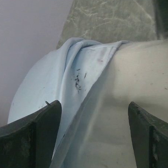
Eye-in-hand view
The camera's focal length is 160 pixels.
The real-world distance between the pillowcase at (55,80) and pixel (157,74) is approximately 4.9 inches.
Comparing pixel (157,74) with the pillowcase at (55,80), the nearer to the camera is pixel (157,74).
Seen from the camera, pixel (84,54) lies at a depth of 8.9 inches.
